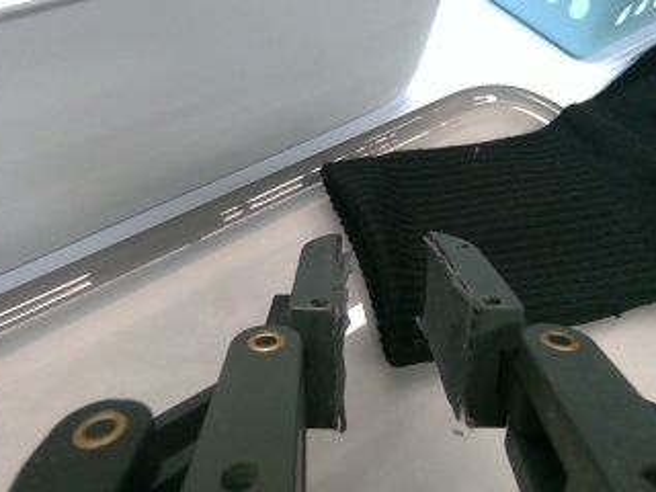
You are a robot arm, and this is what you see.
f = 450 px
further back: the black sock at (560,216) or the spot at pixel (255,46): black sock at (560,216)
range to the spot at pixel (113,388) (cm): 12.2
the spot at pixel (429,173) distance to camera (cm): 15.3
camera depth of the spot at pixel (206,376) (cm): 12.5
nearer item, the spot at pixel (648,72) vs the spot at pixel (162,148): spot at pixel (162,148)
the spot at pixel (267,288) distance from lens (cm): 14.0
